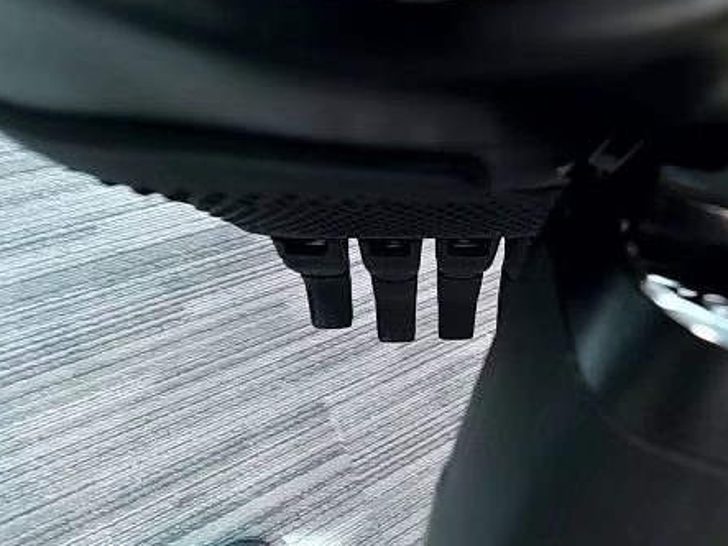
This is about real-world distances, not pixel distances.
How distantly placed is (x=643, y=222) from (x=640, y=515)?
1.47 inches

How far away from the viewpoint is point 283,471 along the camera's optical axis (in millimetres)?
586

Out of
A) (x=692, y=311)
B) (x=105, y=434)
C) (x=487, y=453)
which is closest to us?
(x=692, y=311)

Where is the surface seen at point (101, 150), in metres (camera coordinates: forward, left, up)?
(0.067, 0.031, 0.015)

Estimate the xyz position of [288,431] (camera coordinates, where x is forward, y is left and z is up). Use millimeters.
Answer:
(598, 86, -186)

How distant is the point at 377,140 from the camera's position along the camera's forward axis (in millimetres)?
61

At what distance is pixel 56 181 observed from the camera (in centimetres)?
63.8

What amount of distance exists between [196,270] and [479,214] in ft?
1.929

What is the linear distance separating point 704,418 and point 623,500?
15mm

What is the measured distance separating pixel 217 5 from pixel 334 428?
595mm

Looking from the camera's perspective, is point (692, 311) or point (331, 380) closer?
point (692, 311)

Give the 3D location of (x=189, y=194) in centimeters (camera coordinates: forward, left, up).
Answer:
(7.8, 2.5, 1.1)

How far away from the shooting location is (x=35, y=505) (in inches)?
21.62

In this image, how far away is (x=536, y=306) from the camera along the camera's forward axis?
0.067 meters

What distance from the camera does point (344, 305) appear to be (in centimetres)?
16.7

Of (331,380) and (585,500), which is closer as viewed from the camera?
(585,500)

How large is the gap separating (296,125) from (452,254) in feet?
0.251

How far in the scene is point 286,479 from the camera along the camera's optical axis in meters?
0.584

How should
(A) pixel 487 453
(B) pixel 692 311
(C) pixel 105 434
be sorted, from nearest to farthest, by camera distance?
(B) pixel 692 311 < (A) pixel 487 453 < (C) pixel 105 434

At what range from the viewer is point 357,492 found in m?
0.593

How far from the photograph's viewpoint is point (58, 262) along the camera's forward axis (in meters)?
0.614

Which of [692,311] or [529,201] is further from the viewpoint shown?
[529,201]

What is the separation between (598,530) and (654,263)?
0.036 metres
